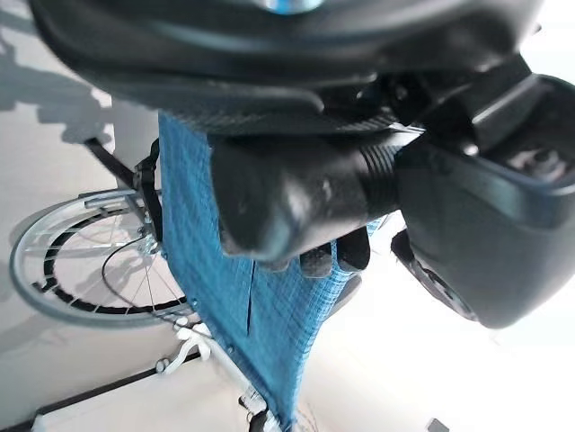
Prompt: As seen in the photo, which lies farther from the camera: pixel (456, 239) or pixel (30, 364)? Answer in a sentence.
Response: That's pixel (30, 364).

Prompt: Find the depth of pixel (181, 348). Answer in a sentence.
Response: The depth is 149.3 cm.

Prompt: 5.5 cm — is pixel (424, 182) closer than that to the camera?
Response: No

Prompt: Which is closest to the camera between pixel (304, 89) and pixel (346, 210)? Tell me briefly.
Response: Looks like pixel (304, 89).

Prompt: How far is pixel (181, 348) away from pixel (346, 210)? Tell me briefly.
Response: Just about 170.8 cm.

